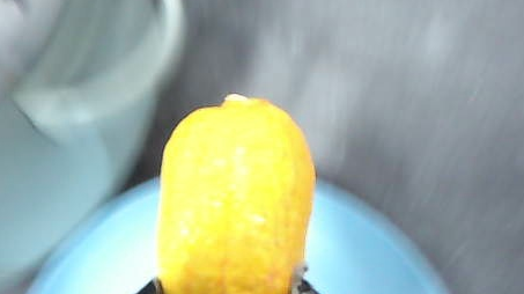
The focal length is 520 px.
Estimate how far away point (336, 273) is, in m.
0.248
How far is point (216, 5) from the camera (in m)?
0.303
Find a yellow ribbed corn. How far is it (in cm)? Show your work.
Location: (236, 170)
Opposite edges: (160, 281), (290, 288)
Size in pixels = sqrt((290 - 160)**2 + (288 - 281)**2) = 130 px
Real size ~ 3.0 cm
Depth = focal length * real size / size in pixels = 520 * 3.0 / 130 = 12.0 cm
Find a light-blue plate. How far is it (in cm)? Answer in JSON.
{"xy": [368, 269], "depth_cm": 24.4}
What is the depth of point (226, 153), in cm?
12.0
